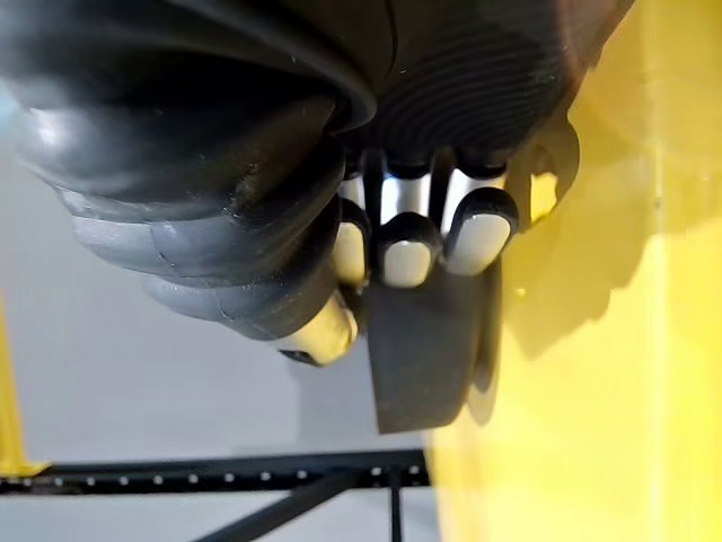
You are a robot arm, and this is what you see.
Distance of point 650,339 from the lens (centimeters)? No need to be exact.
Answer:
6
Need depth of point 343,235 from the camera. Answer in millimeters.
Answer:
104
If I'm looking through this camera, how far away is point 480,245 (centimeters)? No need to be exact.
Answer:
12
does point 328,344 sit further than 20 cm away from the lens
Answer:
no
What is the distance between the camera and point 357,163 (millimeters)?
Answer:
95
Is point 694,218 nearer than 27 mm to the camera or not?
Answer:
no
